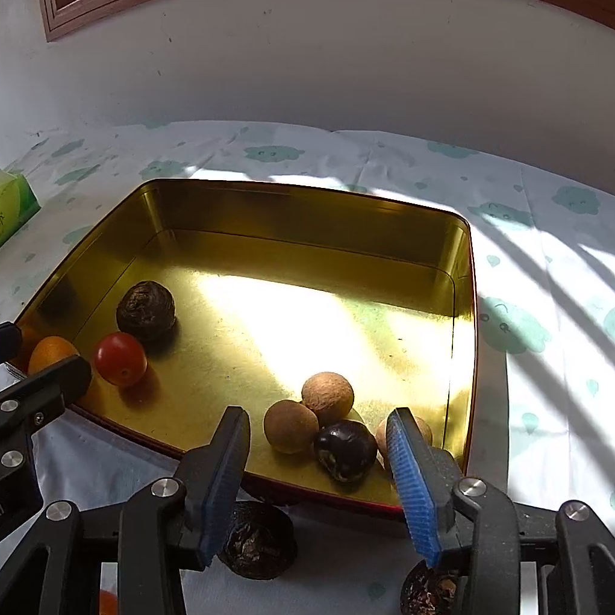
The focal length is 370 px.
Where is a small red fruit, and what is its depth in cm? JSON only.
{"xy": [120, 357], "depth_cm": 17.7}
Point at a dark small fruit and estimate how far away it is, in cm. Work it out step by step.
Position in the image: (344, 446)
Edges: (324, 467), (369, 432)
Size in pixels = sqrt((369 - 324)^2 + (467 - 432)^2) = 57 px
True size ≈ 2.5 cm
Distance = focal length * true size / size in pixels = 370 * 2.5 / 57 = 16.2 cm
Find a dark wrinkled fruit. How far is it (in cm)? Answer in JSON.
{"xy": [260, 547], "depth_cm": 12.1}
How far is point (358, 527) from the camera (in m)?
0.145
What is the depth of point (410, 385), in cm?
19.1
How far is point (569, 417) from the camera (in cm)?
17.0
